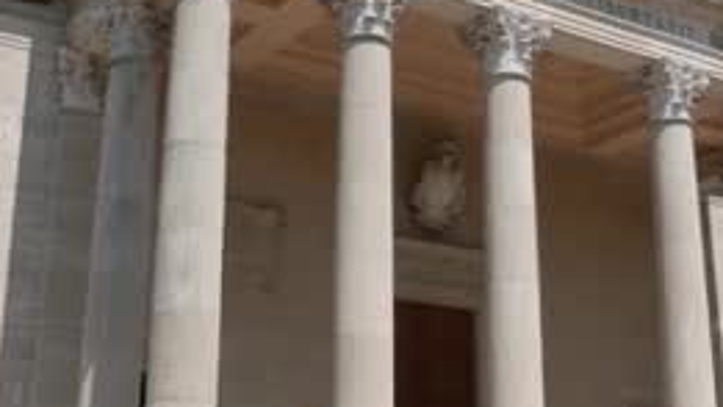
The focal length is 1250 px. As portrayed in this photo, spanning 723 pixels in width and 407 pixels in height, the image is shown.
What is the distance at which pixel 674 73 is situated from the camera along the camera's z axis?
59.5ft

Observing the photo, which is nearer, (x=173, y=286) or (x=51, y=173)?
(x=173, y=286)

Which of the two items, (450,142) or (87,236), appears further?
(450,142)

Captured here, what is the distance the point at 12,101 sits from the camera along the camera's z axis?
17116 millimetres

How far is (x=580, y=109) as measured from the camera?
22305 mm

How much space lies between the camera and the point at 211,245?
13.5m

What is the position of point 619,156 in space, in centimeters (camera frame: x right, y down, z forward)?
(491, -90, 2356)

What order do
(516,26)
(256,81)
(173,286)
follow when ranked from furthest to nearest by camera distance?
(256,81)
(516,26)
(173,286)

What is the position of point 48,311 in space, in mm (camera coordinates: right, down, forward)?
(-3967, 1369, 16415)

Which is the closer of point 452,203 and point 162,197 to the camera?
point 162,197

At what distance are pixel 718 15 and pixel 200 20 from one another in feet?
28.7

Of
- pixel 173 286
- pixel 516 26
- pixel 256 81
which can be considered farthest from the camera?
pixel 256 81

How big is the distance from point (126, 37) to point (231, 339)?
16.8 feet

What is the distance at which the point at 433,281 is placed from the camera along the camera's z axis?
20.8 meters

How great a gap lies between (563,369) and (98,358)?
9724 millimetres

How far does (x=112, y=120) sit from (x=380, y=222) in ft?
12.0

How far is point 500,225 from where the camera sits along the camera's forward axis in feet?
51.5

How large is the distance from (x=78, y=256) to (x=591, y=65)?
329 inches

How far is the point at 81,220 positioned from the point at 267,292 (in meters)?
3.47

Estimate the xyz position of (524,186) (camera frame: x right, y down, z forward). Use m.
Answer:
(2.09, -0.21, 15.93)

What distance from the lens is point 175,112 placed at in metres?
14.0

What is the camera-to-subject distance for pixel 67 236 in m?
16.8

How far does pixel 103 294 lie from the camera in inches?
586
